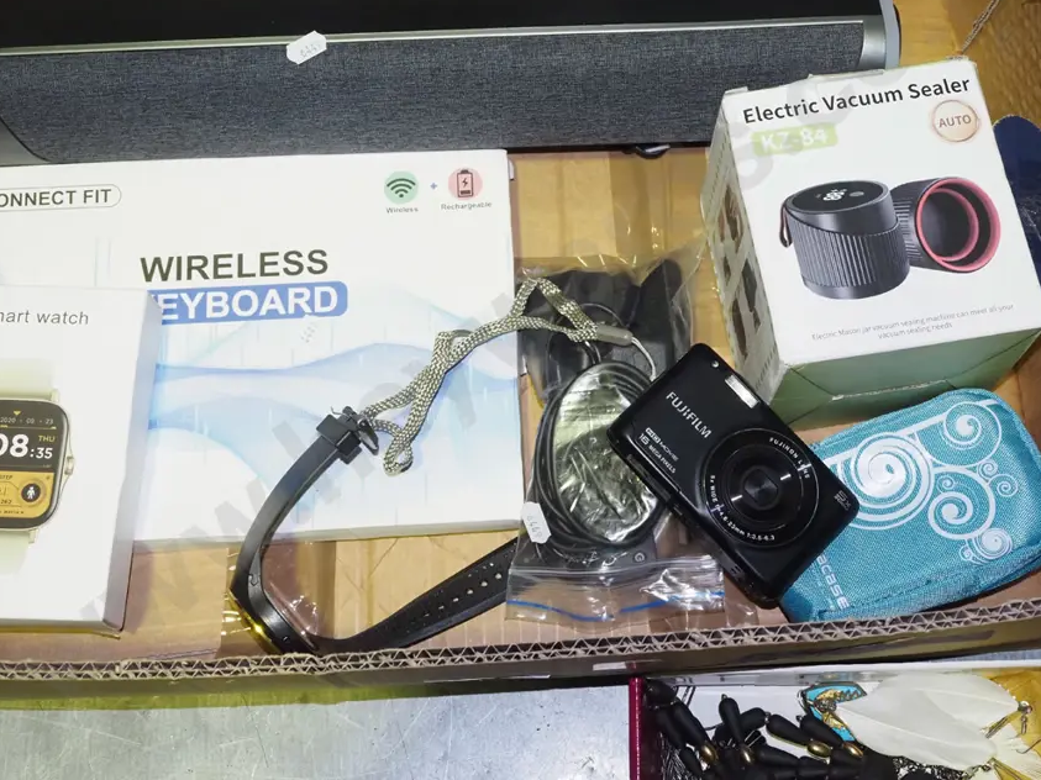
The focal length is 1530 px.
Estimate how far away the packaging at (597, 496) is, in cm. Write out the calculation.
Edges: (582, 269), (619, 620)
True size ≈ 15.7 cm
Apparent size = sqrt((619 - 582)^2 + (620 - 269)^2) = 353 px
Distance from the camera = focal length * true size / apparent size = 1530 * 15.7 / 353 = 68.0 cm
